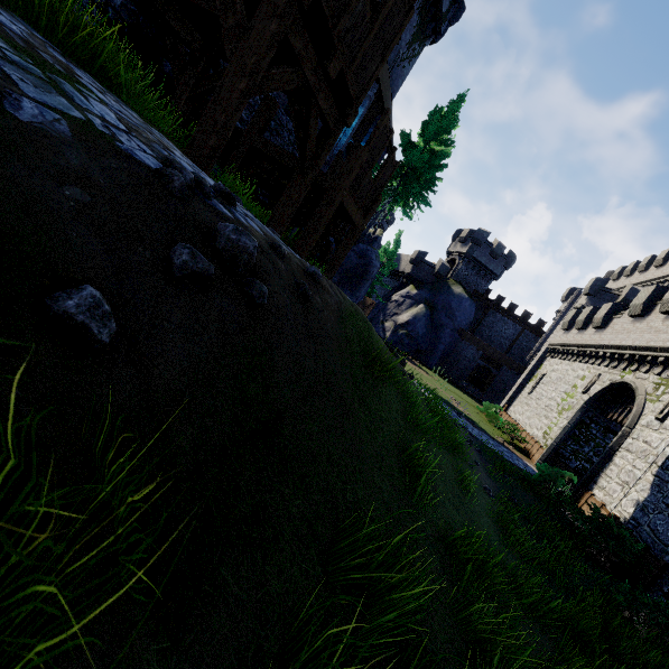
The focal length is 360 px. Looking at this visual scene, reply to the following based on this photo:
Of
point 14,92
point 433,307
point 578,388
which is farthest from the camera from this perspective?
point 433,307

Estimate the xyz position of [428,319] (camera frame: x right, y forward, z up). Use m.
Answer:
(10.74, 40.98, 1.63)

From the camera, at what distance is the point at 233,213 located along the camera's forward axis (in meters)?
3.04

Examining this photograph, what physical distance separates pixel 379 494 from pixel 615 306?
27.5 meters

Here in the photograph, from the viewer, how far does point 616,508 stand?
1373cm

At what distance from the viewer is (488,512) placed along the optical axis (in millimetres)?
7821

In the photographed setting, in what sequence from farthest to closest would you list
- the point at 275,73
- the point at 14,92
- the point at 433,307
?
1. the point at 433,307
2. the point at 275,73
3. the point at 14,92

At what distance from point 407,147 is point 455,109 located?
436 centimetres

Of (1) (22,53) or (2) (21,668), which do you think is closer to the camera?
(2) (21,668)

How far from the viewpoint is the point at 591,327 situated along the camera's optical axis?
84.9ft

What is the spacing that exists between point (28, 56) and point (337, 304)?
3.04m

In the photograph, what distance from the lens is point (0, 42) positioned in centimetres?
211

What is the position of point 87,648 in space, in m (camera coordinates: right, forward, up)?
(-0.70, 1.01, -0.90)

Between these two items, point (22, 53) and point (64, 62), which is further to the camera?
point (64, 62)

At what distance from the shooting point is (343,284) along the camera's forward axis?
25916 mm

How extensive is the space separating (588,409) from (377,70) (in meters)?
21.2

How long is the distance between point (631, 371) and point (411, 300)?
2566 cm

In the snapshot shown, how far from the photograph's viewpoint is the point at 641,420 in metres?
15.6

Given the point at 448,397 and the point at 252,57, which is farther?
the point at 448,397

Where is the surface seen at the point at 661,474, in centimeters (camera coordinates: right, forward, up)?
(1193, 1283, -512)

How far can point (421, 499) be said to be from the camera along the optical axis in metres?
4.29

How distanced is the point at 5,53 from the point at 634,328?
25967mm

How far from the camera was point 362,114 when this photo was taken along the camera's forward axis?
2212cm
